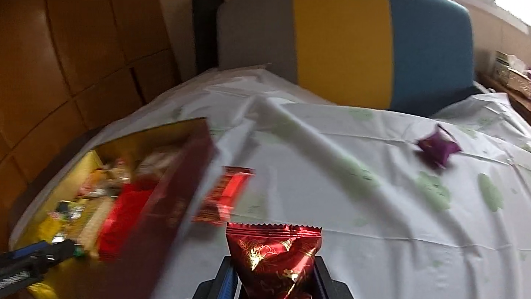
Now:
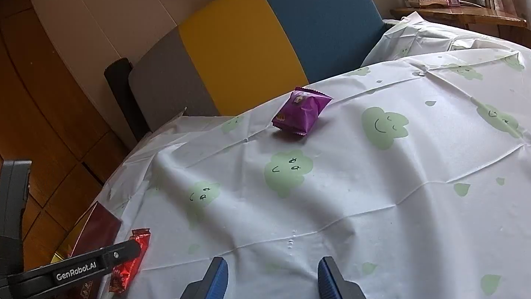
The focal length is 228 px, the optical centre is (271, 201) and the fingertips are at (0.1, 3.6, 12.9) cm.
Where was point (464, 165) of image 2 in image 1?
[525, 243]
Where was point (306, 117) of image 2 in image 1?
[445, 154]
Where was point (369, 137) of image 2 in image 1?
[483, 196]
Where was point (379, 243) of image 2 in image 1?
[491, 268]
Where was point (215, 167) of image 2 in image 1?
[359, 150]
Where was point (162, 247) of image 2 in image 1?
[305, 204]
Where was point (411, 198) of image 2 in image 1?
[504, 249]
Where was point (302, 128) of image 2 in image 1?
[442, 162]
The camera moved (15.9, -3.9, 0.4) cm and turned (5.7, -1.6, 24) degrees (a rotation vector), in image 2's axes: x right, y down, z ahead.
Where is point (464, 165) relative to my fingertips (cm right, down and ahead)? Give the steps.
Match in image 1: (525, 243)
Lens distortion: too large to triangulate
Depth by eye ≈ 11.6 cm
Right of the camera ≈ 13.7 cm
Down from the camera ≈ -2.6 cm
From the fingertips = (right, down, depth) - fingertips = (13.7, -2.6, 11.6) - (0.1, 3.6, 12.9) = (13.6, -6.2, -1.3) cm
Is that point where the fingertips would close? no
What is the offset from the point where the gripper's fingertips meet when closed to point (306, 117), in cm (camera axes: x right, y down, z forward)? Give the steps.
Match in image 1: (445, 154)
Lens distortion: too large to triangulate
Depth by eye ≈ 22.7 cm
Right of the camera ≈ 3.7 cm
Down from the camera ≈ -8.9 cm
From the fingertips = (right, down, depth) - fingertips = (3.7, -8.9, 22.7) - (0.1, 3.6, 12.9) = (3.6, -12.5, 9.8) cm
Is that point where the fingertips would close? no
